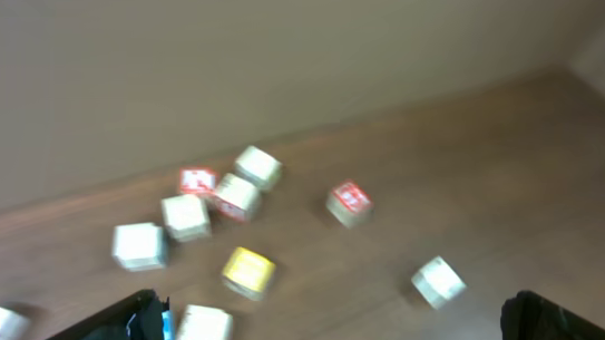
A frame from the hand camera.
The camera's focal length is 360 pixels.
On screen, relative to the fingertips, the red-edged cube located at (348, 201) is higher.
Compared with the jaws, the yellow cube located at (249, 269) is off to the left.
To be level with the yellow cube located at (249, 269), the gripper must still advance 7.2 inches.
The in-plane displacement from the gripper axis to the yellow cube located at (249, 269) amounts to 3.2 inches left and 5.4 inches down.
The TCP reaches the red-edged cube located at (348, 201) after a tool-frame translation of 0.3 inches right, 4.5 inches down and 10.4 inches forward.
